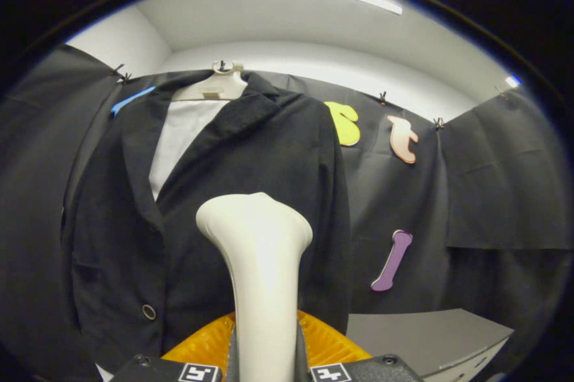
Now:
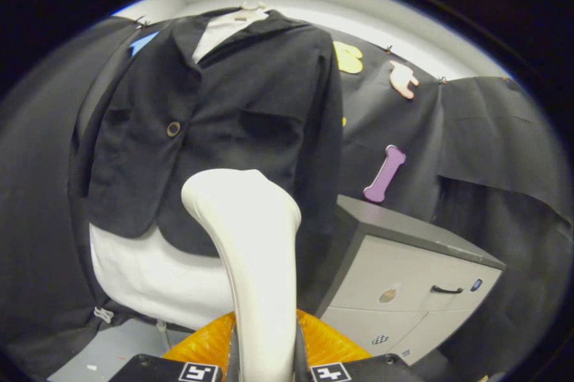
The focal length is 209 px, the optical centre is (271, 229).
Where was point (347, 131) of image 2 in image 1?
[353, 227]
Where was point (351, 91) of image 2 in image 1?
[353, 171]
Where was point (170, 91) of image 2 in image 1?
[128, 242]
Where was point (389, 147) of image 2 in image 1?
[396, 233]
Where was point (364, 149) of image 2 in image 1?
[370, 243]
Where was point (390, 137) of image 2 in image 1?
[395, 220]
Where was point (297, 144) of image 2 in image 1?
hidden
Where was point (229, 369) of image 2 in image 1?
on the gripper
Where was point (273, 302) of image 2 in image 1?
moved
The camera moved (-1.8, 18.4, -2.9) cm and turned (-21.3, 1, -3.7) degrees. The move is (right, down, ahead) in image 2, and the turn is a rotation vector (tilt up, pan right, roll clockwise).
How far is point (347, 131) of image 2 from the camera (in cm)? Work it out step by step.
In image 1: (353, 227)
Lens distortion: too large to triangulate
Estimated depth ≈ 69.3 cm
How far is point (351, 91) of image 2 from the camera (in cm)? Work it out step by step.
In image 1: (353, 171)
Lens distortion: too large to triangulate
Estimated depth ≈ 61.7 cm
